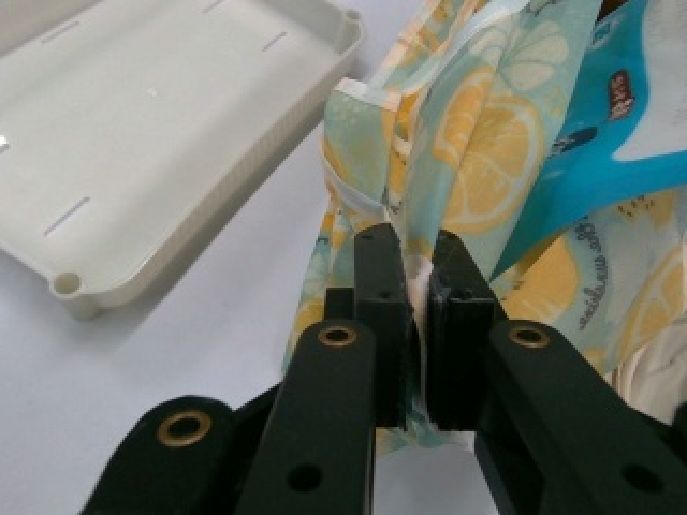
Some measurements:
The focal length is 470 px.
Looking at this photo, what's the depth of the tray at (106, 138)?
about 32.9 cm

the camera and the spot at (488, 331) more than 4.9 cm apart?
yes

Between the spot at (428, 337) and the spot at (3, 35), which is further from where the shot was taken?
the spot at (3, 35)

